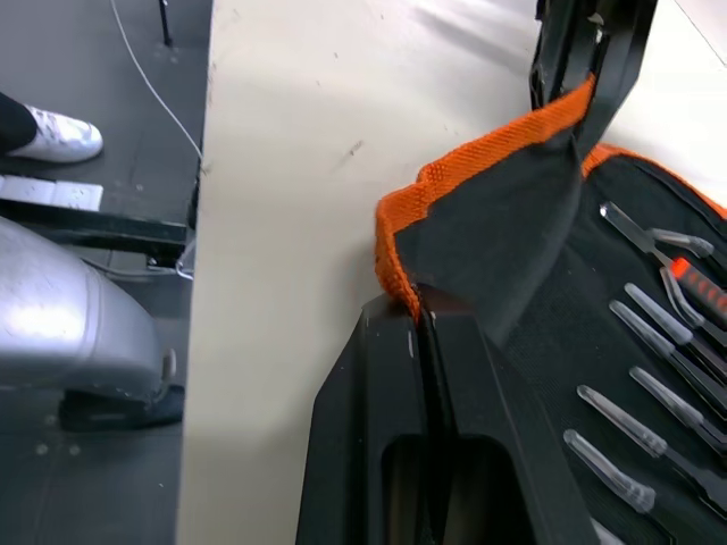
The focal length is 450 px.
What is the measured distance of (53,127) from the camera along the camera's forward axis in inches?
32.62

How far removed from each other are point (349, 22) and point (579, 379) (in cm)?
16.6

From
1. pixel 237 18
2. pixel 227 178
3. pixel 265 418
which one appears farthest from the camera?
pixel 237 18

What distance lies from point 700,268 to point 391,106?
0.434 feet

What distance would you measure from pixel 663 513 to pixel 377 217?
10.7 centimetres

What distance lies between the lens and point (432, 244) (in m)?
0.12

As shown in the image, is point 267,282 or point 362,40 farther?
point 362,40

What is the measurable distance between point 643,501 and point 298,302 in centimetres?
10.3

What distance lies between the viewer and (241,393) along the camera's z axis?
0.329 ft

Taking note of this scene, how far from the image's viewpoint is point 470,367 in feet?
0.21

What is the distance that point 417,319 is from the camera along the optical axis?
0.08 metres

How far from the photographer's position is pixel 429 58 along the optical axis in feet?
0.62

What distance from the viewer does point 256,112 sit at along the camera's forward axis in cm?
14.9

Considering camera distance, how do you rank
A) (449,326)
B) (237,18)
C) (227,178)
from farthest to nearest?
(237,18) > (227,178) > (449,326)

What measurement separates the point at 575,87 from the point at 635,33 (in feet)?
0.08

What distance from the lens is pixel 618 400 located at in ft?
0.41

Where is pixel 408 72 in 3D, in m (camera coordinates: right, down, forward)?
(0.018, -0.080, 0.180)

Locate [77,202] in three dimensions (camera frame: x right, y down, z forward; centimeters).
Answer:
(-54.3, -12.5, 83.4)

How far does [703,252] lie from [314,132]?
0.511 ft

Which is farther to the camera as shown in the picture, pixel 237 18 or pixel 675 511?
pixel 237 18

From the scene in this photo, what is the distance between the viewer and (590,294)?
0.469 feet

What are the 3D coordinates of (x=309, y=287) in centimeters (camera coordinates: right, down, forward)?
(-1.4, 0.5, 11.9)

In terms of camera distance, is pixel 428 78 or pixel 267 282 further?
pixel 428 78
